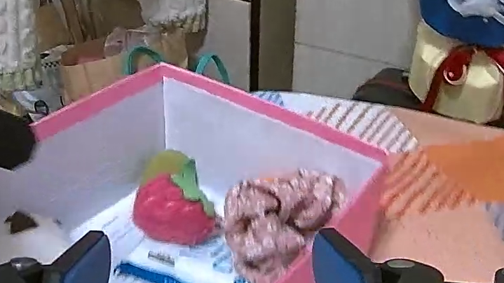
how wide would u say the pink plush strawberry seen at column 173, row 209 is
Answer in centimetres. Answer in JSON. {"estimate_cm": 5.6}
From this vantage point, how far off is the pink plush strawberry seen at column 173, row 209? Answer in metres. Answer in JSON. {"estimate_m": 0.361}
